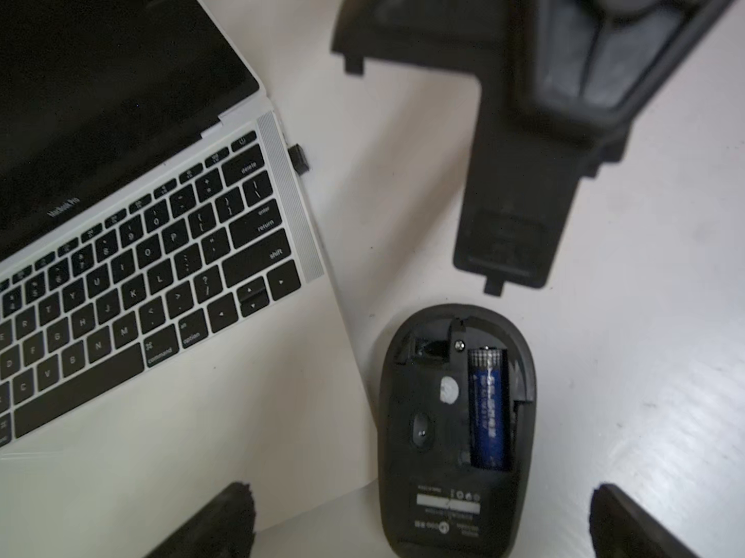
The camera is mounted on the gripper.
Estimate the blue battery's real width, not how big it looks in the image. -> 1.5 cm
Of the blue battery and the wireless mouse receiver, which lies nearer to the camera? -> the blue battery
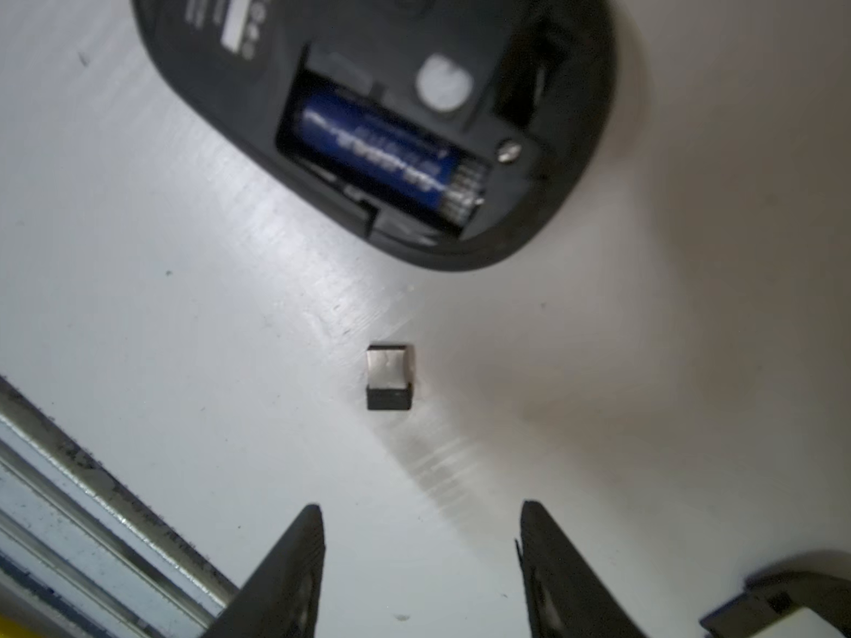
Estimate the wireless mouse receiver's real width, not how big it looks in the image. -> 1.5 cm
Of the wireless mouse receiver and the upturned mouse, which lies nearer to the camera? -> the upturned mouse
